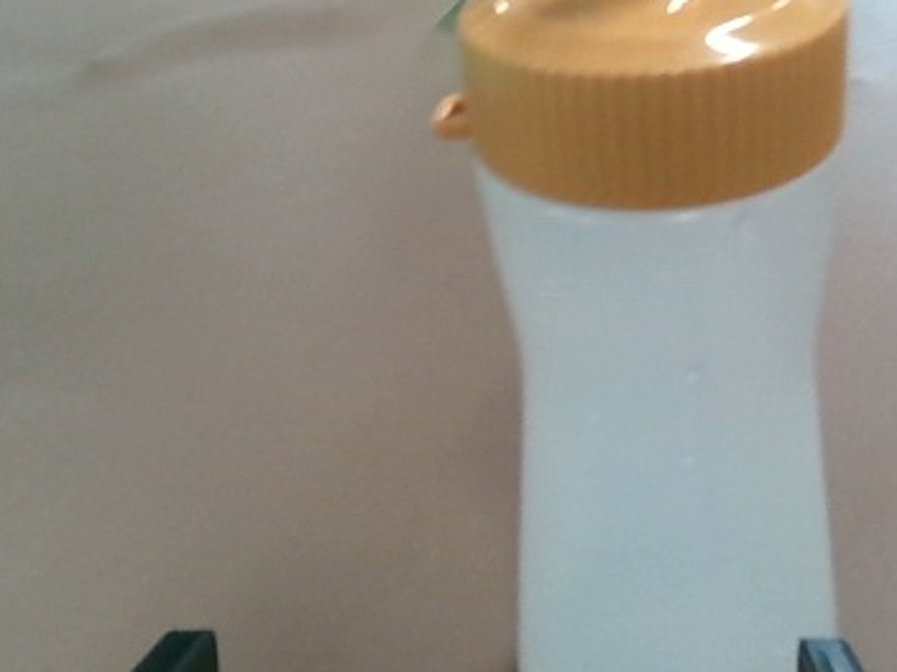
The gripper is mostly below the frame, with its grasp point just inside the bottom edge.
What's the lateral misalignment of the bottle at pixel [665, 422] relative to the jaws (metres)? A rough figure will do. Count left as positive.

-0.02

